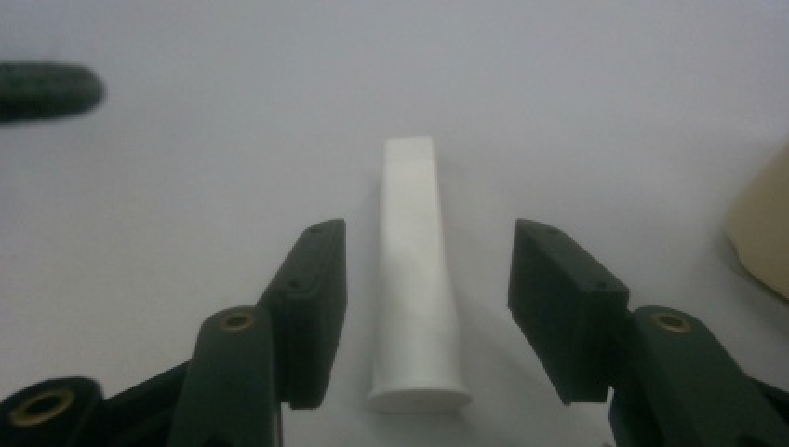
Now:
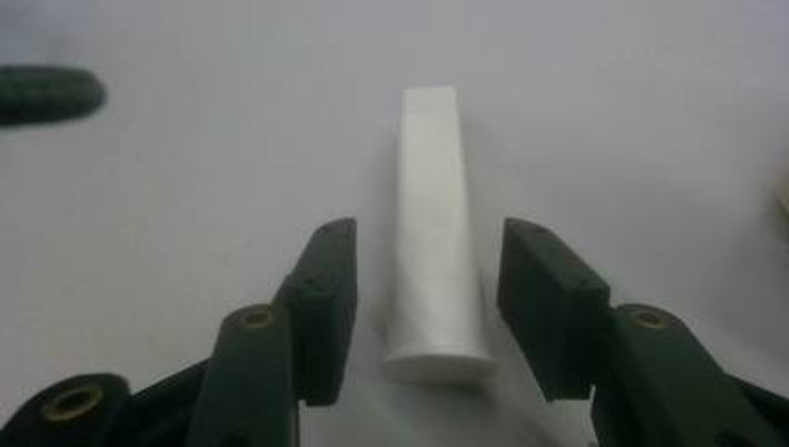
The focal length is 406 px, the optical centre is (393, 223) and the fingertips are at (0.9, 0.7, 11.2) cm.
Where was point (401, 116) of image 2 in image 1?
[382, 166]
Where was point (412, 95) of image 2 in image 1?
[393, 145]
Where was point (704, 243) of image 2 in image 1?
[661, 274]
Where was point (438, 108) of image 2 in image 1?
[417, 159]
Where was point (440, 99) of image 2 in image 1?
[419, 148]
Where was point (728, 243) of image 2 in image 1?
[683, 273]
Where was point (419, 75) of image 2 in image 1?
[401, 131]
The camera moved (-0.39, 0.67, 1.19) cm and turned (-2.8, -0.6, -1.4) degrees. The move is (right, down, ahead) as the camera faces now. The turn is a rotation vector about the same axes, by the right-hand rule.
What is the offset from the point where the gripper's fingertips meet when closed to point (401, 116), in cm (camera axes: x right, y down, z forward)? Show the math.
Same point in image 1: (382, 166)
Lens distortion: small
With the camera's turn undone = (382, 166) rotated by (2.8, 0.6, 1.4) degrees = (388, 145)
Shift in y = 145 − 116 = 29 px
Pixels from centre = 145 − 223 = -78 px
Depth = (focal length × move down − pixels from centre × move ahead) ÷ shift = (406 × 0.67 − (-78) × 1.19) ÷ 29 = (272.02 − (-92.82)) ÷ 29 = 364.84 ÷ 29 = 12.6 cm
Right of the camera = (x − centre x) × depth ÷ focal length = (401 − 393) × 12.6 ÷ 406 = 0.2 cm
Down from the camera = (y − centre y) × depth ÷ focal length = (116 − 223) × 12.6 ÷ 406 = -3.3 cm
Offset = (right, down, depth) − fingertips = (0.2, -3.3, 12.6) − (0.9, 0.7, 11.2) = (-0.7, -4.0, 1.4) cm
Would closing now pinch that exact spot? no
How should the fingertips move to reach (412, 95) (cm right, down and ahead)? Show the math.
Same point in image 1: (393, 145)
Lens distortion: small
With the camera's turn undone = (393, 145) rotated by (2.8, 0.6, 1.4) degrees = (399, 124)
Shift in y = 124 − 95 = 29 px
Pixels from centre = 124 − 223 = -99 px
Depth = (focal length × move down − pixels from centre × move ahead) ÷ shift = (406 × 0.67 − (-99) × 1.19) ÷ 29 = (272.02 − (-117.81)) ÷ 29 = 389.83 ÷ 29 = 13.4 cm
Right of the camera = (x − centre x) × depth ÷ focal length = (412 − 393) × 13.4 ÷ 406 = 0.6 cm
Down from the camera = (y − centre y) × depth ÷ focal length = (95 − 223) × 13.4 ÷ 406 = -4.2 cm
Offset = (right, down, depth) − fingertips = (0.6, -4.2, 13.4) − (0.9, 0.7, 11.2) = (-0.3, -4.9, 2.2) cm
Would closing now pinch that exact spot? no
